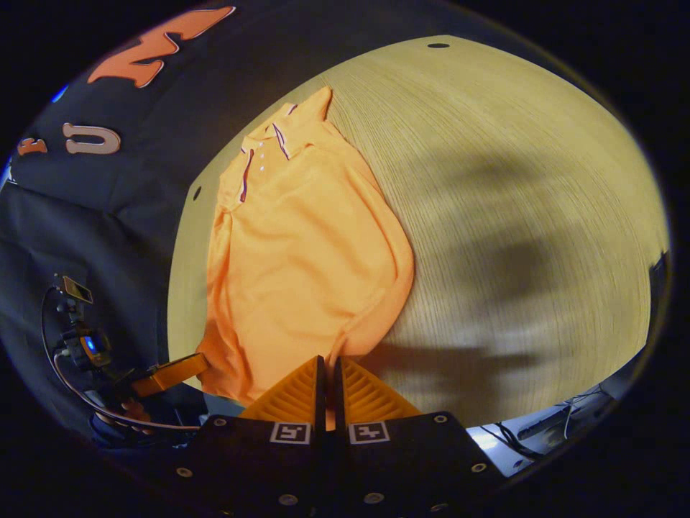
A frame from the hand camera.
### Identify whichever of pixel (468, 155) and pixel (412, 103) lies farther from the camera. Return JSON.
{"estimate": "pixel (412, 103)"}

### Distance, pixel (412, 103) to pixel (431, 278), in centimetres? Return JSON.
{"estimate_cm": 23.6}

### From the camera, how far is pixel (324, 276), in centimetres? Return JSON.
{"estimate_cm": 20.2}

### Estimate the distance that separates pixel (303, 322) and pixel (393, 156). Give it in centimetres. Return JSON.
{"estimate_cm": 20.2}

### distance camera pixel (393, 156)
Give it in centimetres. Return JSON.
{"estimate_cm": 20.7}

